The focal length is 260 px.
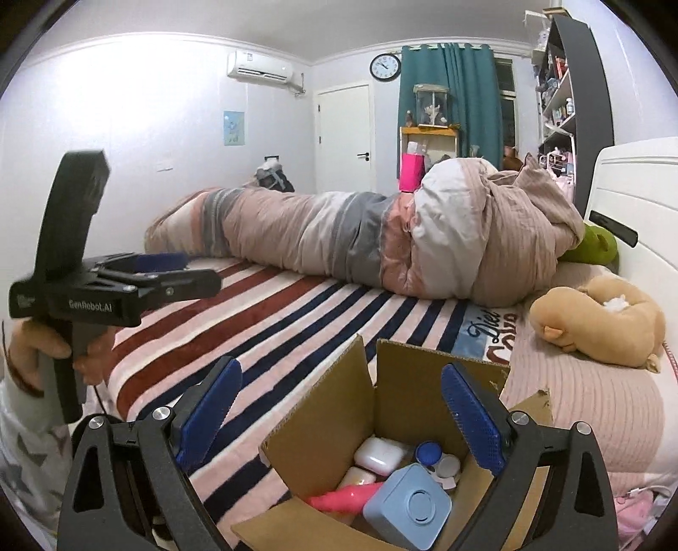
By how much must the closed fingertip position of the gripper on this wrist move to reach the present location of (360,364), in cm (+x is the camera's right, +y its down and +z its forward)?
(2.1, 3.8, 12.1)

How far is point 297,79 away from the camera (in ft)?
8.842

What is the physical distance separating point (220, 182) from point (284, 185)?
710 mm

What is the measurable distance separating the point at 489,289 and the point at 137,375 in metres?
0.811

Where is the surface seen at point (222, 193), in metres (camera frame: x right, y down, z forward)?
(-0.429, -0.352, 0.854)

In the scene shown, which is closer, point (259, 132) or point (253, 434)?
point (253, 434)

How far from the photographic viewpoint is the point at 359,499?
0.189m

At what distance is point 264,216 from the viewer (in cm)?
77.6

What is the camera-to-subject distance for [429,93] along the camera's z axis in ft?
6.811

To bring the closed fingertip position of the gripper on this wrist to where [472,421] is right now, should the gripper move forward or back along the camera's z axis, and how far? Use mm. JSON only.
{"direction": "back", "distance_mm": 48}

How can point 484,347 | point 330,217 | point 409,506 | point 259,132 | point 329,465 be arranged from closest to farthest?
point 409,506
point 329,465
point 484,347
point 330,217
point 259,132

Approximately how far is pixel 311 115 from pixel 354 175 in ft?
3.801

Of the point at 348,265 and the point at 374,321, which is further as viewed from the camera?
the point at 348,265

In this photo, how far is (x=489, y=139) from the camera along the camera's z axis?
208.0 cm

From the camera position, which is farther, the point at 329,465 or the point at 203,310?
the point at 203,310

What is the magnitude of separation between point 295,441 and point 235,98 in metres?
3.216

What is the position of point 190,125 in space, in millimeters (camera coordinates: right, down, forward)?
(-1469, -1617, 1896)

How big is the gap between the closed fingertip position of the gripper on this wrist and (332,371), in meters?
0.087

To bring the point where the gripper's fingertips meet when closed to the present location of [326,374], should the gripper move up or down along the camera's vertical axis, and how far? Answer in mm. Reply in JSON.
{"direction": "down", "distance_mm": 32}

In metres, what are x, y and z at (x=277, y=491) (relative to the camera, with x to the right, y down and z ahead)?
(-0.073, 0.244, 0.238)

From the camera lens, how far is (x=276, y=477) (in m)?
0.257

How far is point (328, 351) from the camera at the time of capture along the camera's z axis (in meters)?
0.493

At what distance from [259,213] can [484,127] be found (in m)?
2.651

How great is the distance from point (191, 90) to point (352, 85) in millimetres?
2033

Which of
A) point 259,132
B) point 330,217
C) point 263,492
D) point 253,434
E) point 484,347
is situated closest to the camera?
point 263,492

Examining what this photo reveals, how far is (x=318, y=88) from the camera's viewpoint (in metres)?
2.910

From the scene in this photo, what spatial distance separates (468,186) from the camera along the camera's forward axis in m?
0.499
